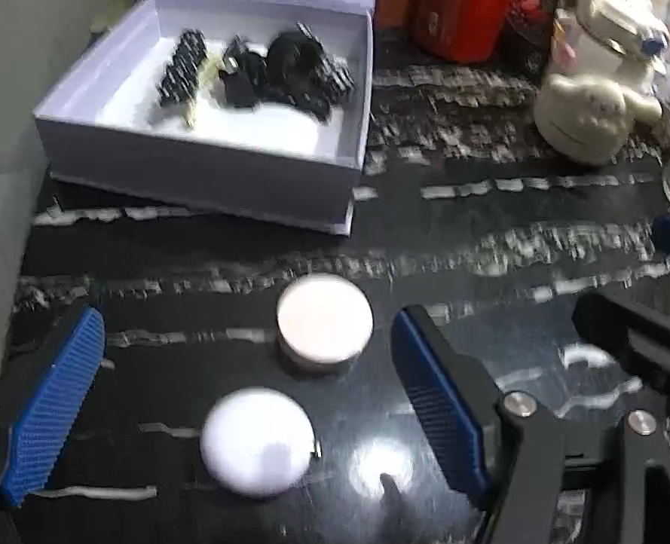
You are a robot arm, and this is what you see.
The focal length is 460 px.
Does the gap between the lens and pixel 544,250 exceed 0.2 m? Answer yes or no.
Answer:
yes
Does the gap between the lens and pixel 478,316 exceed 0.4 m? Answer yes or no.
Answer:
no
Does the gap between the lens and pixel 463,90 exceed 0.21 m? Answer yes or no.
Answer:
yes
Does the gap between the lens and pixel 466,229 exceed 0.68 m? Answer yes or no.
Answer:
no
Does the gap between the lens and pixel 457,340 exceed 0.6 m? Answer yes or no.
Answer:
no
